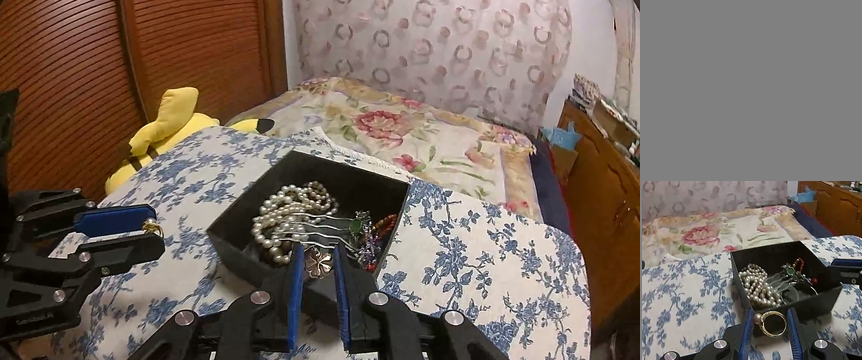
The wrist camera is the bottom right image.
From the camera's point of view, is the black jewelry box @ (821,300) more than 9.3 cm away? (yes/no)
Yes
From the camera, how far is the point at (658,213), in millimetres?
1744 mm
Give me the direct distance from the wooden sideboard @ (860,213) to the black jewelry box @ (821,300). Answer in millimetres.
1482 mm
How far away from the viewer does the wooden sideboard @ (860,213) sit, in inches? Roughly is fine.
49 in
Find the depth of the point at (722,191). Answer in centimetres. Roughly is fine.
187 cm
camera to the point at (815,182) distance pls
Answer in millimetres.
1710 mm
